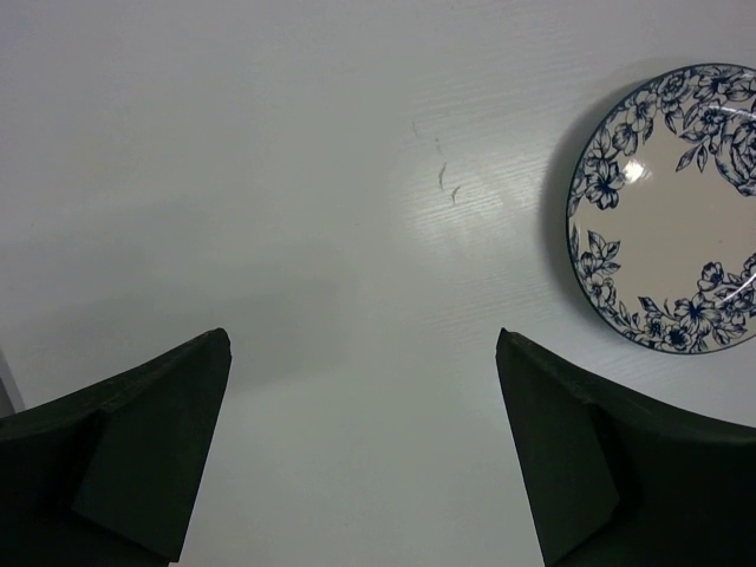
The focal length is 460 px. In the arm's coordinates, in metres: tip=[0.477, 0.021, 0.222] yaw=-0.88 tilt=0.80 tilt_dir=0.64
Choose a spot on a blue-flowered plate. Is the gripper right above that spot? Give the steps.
Blue-flowered plate: at (663, 201)
Spot straight below the gripper: (358, 290)
Error right in the picture ≈ 0.237 m
Error up in the picture ≈ 0.067 m
Picture right, in the arm's axes = (cos(yaw), sin(yaw)) = (cos(-0.88), sin(-0.88)) = (0.637, -0.771)
Picture up, in the arm's axes = (-sin(yaw), cos(yaw)) = (0.771, 0.637)
Move = error right * picture right + error up * picture up = 0.237 * (0.637, -0.771) + 0.067 * (0.771, 0.637) = (0.203, -0.140) m
Goal = tip + move = (0.477, 0.021) + (0.203, -0.140) = (0.680, -0.119) m
Distance to move = sqrt(0.203^2 + (-0.140)^2) = 0.247 m
Lined up (within 0.02 m)? 0.247 >= 0.02, so no
